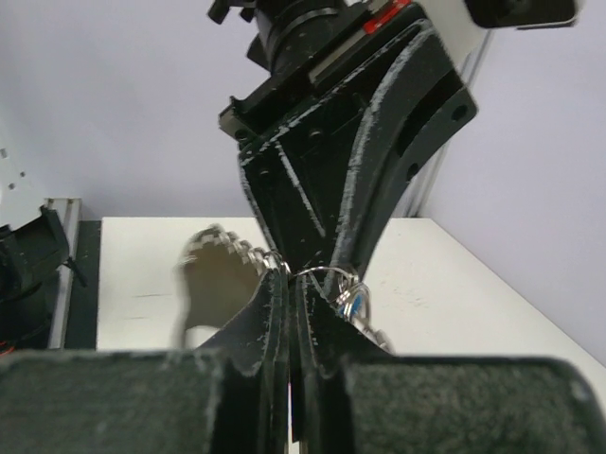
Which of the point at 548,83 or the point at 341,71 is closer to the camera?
the point at 341,71

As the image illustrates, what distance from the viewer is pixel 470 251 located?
34.10 inches

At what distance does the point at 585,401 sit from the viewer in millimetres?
33

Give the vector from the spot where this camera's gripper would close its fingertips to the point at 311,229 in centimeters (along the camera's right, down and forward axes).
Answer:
(0.8, -1.8, 2.6)

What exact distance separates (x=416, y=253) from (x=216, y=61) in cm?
51.1

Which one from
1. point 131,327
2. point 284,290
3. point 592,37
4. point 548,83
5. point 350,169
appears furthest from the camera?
point 548,83

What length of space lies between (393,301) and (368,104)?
52.6 cm

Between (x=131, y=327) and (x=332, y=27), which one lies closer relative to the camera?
(x=332, y=27)

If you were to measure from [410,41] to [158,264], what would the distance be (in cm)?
53.4

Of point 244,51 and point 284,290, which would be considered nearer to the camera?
point 284,290

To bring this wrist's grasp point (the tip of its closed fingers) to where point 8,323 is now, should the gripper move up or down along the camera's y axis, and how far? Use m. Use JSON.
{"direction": "down", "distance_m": 0.082}

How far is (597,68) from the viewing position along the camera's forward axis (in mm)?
627

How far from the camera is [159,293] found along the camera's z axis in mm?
557

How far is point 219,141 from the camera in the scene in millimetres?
750

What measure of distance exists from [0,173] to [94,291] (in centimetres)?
21.6

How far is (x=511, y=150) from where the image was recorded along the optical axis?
767 mm

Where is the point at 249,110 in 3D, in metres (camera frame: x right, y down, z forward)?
(-0.025, -0.055, 0.192)

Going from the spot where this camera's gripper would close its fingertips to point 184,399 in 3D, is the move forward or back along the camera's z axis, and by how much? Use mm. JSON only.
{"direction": "back", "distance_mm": 118}

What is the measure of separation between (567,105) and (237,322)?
758 millimetres

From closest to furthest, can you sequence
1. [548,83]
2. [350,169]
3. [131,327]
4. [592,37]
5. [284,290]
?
1. [284,290]
2. [350,169]
3. [131,327]
4. [592,37]
5. [548,83]

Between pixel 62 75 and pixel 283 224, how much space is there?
1.971 ft

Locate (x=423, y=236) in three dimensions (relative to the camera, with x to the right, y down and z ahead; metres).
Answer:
(0.259, 0.021, 0.884)

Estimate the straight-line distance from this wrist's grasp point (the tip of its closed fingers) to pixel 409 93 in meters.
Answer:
0.09

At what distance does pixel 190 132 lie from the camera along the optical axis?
723 mm

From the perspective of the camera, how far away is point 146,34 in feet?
2.03

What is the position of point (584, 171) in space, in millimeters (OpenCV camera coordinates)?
(443, -87, 648)

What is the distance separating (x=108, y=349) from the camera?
47.3 centimetres
